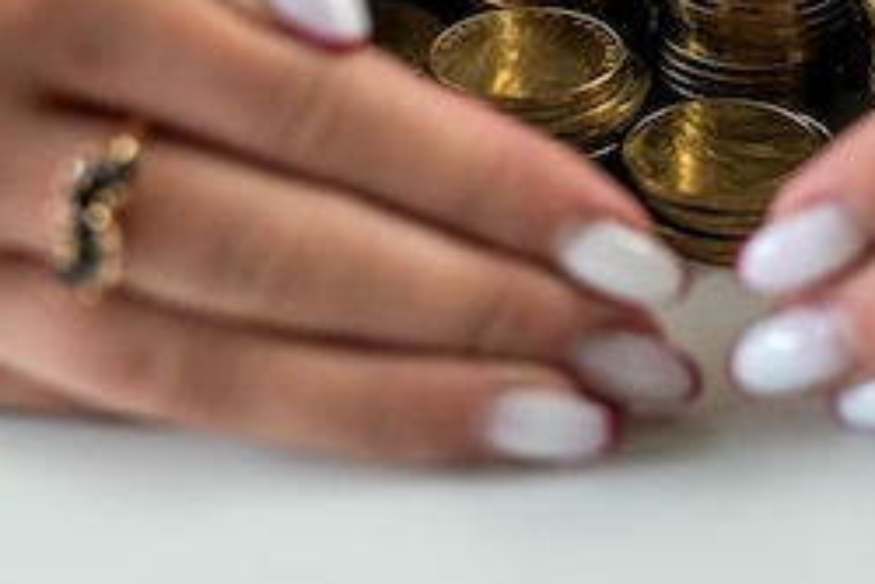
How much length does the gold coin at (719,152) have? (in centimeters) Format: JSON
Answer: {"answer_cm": 2.4}
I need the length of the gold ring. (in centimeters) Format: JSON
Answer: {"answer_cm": 1.9}
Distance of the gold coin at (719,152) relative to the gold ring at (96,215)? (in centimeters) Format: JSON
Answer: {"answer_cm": 9.1}
